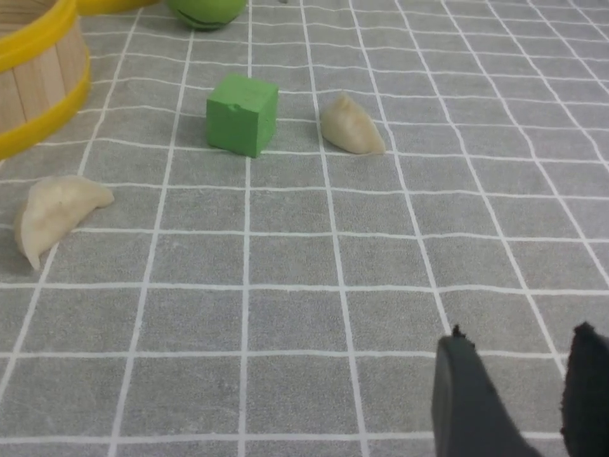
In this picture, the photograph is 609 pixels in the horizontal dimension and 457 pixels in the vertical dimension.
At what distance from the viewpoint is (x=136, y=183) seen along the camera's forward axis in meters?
0.338

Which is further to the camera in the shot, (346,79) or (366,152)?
(346,79)

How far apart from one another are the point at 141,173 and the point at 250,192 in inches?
2.64

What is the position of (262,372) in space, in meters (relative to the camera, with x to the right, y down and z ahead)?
(-0.018, 0.062, 0.247)

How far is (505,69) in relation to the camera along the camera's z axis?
0.495 meters

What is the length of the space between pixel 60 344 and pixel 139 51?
0.284 metres

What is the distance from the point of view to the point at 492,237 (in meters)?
0.328

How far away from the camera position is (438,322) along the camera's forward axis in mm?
277

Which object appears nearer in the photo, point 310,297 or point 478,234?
point 310,297

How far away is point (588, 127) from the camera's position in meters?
0.433

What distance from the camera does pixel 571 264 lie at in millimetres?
318

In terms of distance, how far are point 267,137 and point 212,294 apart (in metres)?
0.135

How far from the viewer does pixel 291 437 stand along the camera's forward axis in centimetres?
22.6

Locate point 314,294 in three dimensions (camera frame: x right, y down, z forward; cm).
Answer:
(0.5, 3.2, 28.3)

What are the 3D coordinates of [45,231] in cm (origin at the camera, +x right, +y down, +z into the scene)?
(-12.8, 0.1, 28.4)

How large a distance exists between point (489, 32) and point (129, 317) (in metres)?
0.446

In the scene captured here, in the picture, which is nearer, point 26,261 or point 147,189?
point 26,261

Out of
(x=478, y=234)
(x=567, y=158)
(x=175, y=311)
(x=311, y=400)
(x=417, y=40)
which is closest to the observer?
(x=311, y=400)

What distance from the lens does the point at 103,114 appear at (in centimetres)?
38.7

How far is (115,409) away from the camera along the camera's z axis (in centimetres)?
22.8

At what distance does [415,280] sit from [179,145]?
0.577ft

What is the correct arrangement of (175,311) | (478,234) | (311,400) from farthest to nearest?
(478,234)
(175,311)
(311,400)

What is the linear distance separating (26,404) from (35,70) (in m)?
0.199
